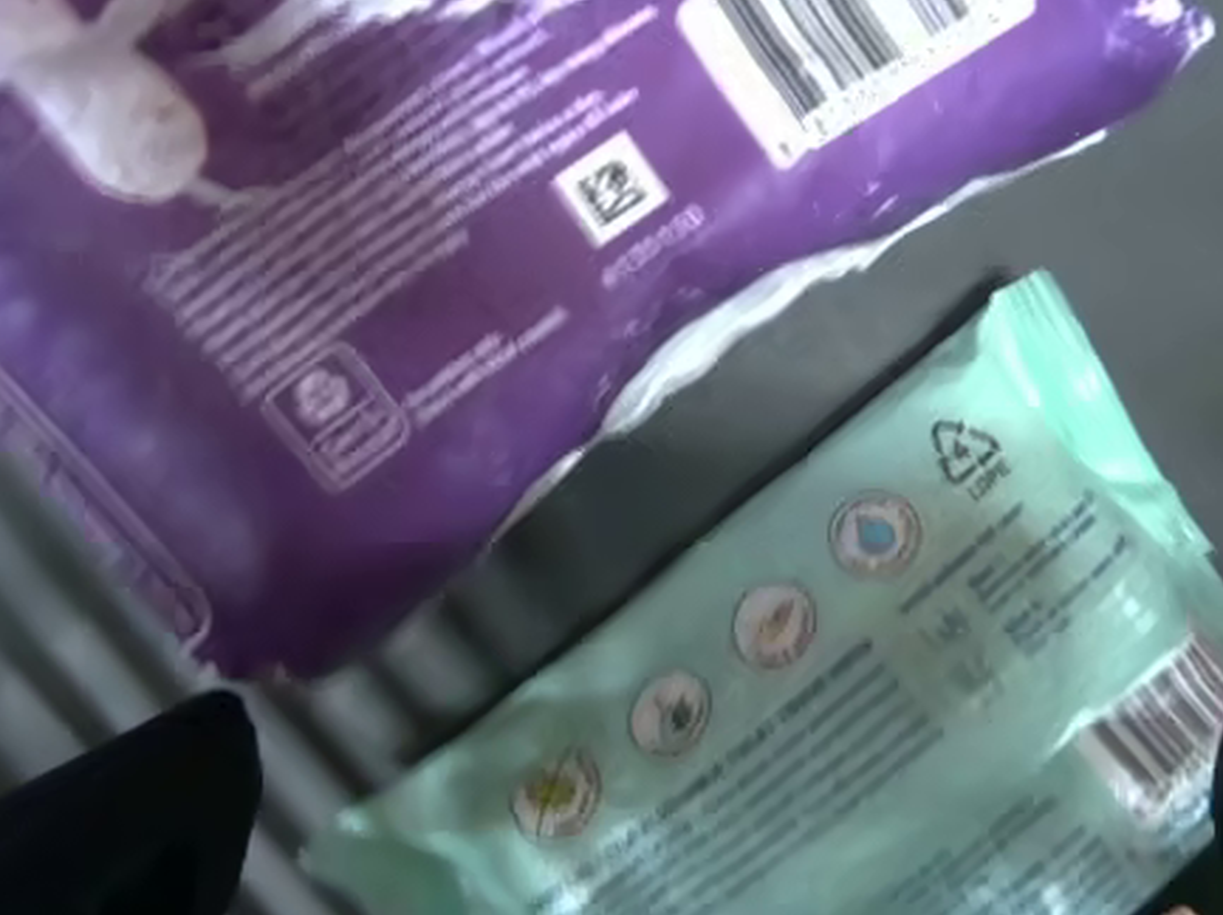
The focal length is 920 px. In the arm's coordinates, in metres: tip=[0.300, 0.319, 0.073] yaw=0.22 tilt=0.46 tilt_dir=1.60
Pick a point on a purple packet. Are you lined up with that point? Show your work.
Purple packet: at (377, 247)
Going straight down, the gripper lands at: (688, 643)
Offset right in the picture ≈ -0.033 m
Offset up in the picture ≈ 0.049 m
Picture right, in the arm's axes = (cos(yaw), sin(yaw)) = (cos(0.22), sin(0.22)) = (0.976, 0.218)
Picture up, in the arm's axes = (-sin(yaw), cos(yaw)) = (-0.218, 0.976)
Move = offset right · picture right + offset up · picture up = -0.033 · (0.976, 0.218) + 0.049 · (-0.218, 0.976) = (-0.043, 0.041) m
New position = tip + move = (0.300, 0.319) + (-0.043, 0.041) = (0.257, 0.360) m
Length of the move = √((-0.043)² + 0.041²) = 0.059 m
Lined up (within 0.02 m)? 0.059 ≥ 0.02, so no
